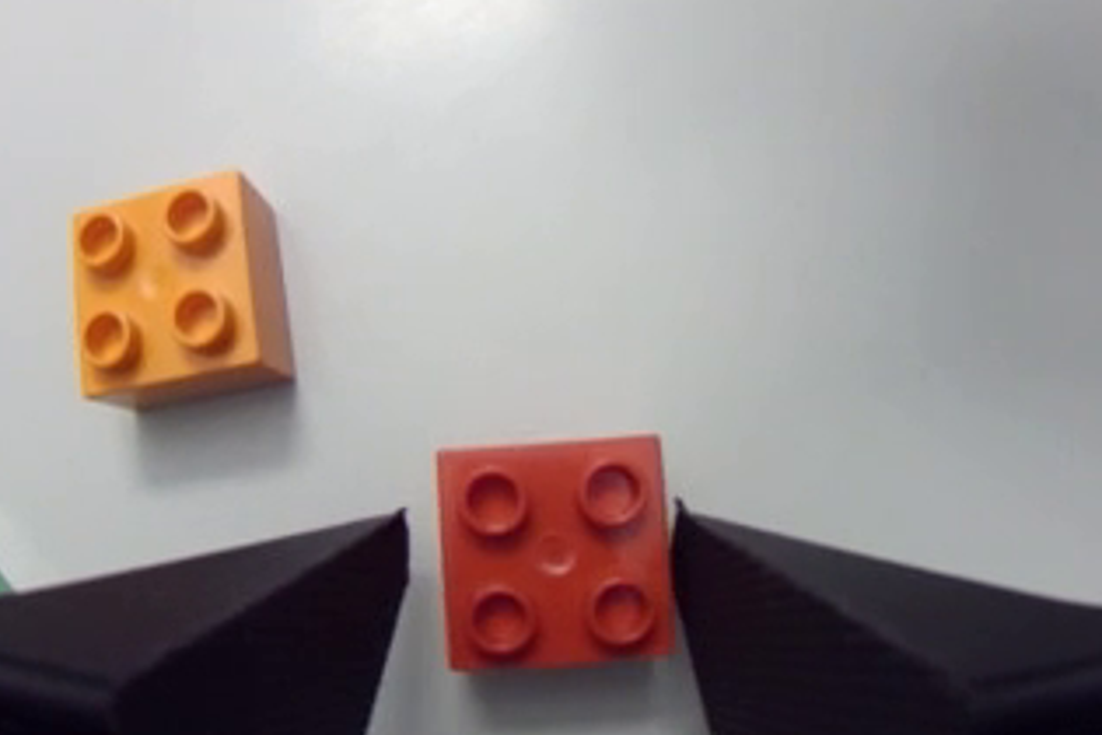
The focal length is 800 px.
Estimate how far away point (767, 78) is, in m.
0.142
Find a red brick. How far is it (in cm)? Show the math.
Pixel: (561, 558)
Edges: (440, 562), (671, 547)
Span in pixels = √((671 − 440)² + (562 − 547)²) = 231 px
Physical span ≈ 3.5 cm
Depth = focal length × physical span ÷ span in pixels = 800 × 3.5 ÷ 231 = 12.1 cm
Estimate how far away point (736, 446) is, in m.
0.128
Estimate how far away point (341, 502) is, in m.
0.126
